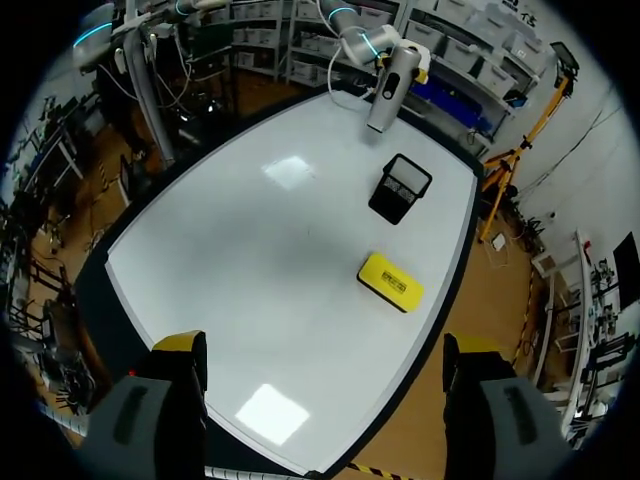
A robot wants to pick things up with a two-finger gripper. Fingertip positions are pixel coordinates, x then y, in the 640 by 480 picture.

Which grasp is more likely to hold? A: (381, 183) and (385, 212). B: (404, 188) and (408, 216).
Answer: B

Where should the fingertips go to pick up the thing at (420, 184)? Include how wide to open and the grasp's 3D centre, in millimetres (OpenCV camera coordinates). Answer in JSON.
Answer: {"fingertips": [[375, 177], [417, 207]], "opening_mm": 90, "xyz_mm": [123, -90, 338]}

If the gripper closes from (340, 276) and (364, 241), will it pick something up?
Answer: No

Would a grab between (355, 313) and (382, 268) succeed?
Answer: No

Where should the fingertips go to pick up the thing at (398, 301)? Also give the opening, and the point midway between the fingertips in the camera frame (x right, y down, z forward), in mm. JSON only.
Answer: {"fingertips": [[367, 303], [392, 259]], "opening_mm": 90, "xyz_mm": [91, 58, 334]}

